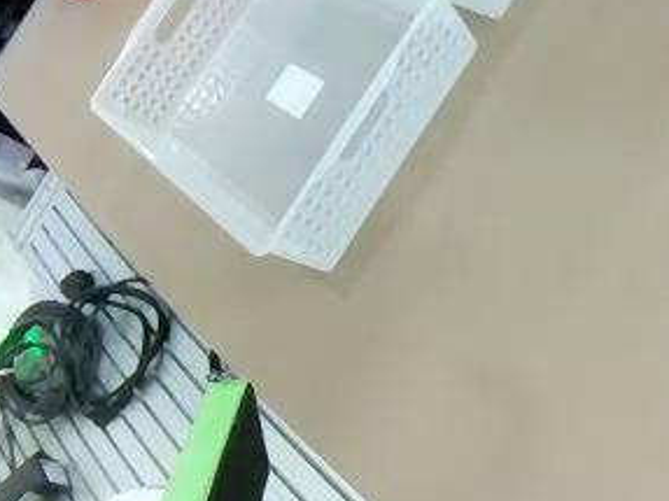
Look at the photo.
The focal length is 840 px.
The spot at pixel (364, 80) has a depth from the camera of 63 cm.
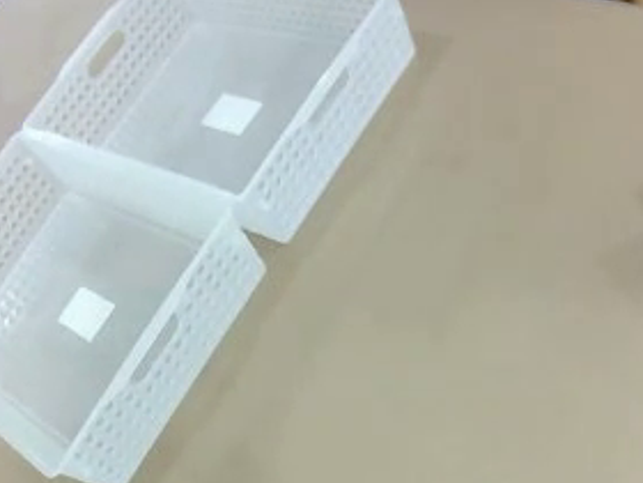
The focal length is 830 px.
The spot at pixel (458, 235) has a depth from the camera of 55 cm.
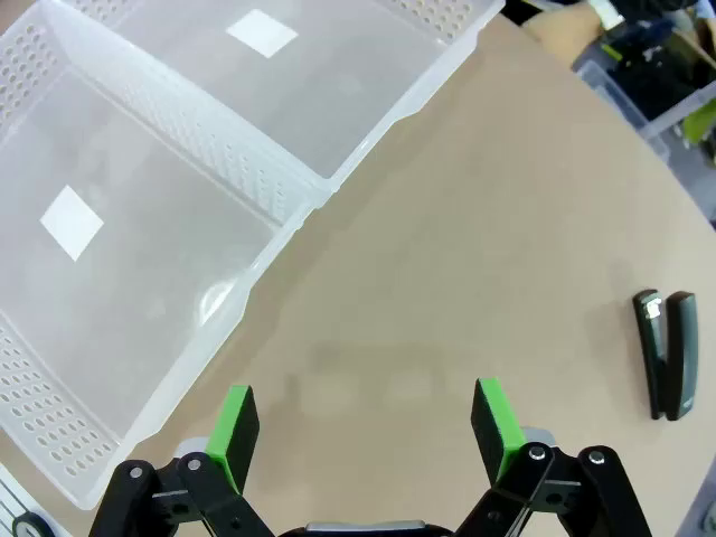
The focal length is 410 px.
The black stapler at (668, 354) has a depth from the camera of 27 cm.
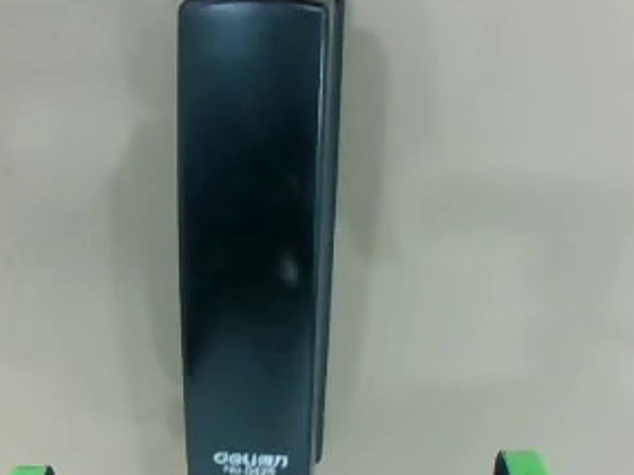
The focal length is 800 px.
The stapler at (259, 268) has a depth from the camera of 15 cm.
